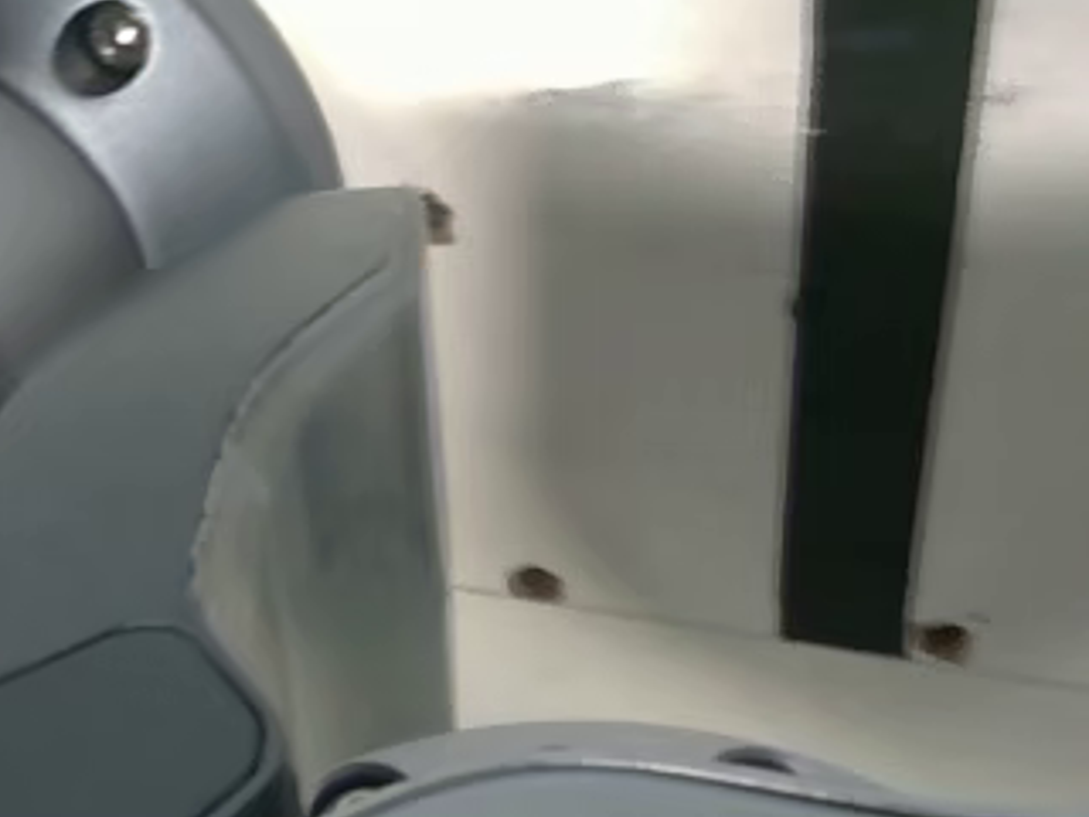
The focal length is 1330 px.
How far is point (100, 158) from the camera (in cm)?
17.6
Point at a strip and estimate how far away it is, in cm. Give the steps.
Location: (896, 86)
Edges: (806, 96), (975, 117)
Span in the image = sqrt((975 - 806)^2 + (117 - 96)^2) = 170 px
Real span: about 2.0 cm
Depth = focal length * real span / span in the image = 1330 * 2.0 / 170 = 15.6 cm
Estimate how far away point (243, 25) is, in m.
0.179
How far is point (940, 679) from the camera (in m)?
0.209
